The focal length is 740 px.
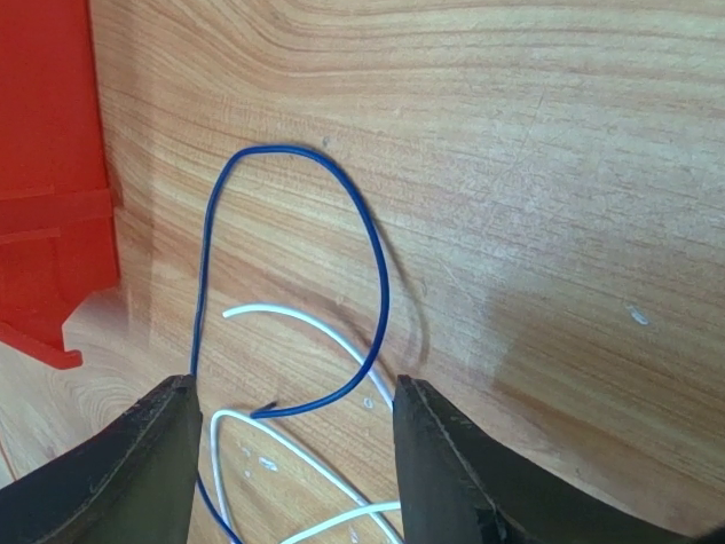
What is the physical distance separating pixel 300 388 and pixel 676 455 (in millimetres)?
102

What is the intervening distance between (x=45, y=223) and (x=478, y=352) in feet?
0.531

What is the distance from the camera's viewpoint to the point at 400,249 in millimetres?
168

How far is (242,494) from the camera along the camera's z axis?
0.235 m

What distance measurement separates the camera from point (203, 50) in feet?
0.692

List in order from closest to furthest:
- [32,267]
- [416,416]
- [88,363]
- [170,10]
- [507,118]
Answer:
[416,416], [507,118], [170,10], [32,267], [88,363]

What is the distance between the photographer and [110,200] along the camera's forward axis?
0.855 feet

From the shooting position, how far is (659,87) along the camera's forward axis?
12.3 centimetres

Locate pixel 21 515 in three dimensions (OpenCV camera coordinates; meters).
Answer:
(-0.036, 0.025, 0.073)

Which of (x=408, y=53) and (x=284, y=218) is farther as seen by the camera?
(x=284, y=218)

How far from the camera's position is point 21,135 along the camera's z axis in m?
0.241

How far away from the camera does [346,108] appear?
0.173 m

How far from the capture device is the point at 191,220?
23.0 centimetres

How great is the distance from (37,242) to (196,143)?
72 millimetres

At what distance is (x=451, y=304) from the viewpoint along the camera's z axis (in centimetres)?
16.0

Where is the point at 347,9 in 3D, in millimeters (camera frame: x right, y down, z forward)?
(-4, -59, 169)

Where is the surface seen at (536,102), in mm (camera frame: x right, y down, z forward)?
(31, -31, 139)

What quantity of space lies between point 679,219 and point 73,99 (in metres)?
0.208

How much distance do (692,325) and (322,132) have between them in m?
0.095

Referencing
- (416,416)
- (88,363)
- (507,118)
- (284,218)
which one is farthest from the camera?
(88,363)

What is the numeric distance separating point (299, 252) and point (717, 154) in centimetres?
10.5

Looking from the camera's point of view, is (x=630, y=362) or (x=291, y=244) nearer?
(x=630, y=362)

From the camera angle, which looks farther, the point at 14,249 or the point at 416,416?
the point at 14,249
